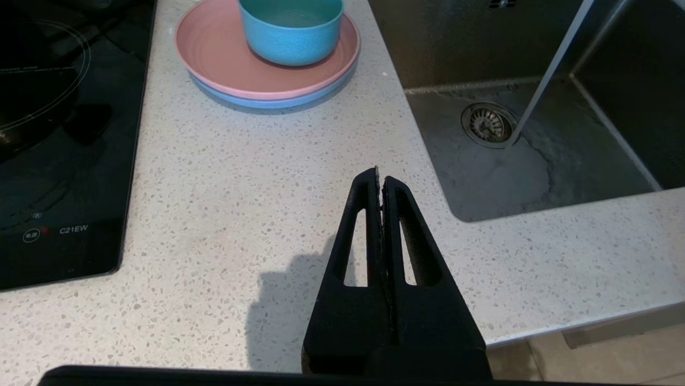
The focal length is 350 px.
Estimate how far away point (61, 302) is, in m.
0.234
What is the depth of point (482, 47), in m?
0.643
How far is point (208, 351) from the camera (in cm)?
22.3
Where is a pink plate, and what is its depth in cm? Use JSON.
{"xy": [220, 59], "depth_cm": 35.9}
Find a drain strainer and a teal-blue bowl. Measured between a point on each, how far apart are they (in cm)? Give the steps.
Drain strainer: pixel (488, 121), depth ≈ 65.8 cm
Teal-blue bowl: pixel (279, 35), depth ≈ 33.0 cm
Difference in the image plane ≈ 33.1 cm
Depth difference = 65.8 − 33.0 = 32.8 cm
Straight-line distance = √(difference in the image plane² + depth difference²) = √(33.1² + 32.8²) = 46.6 cm
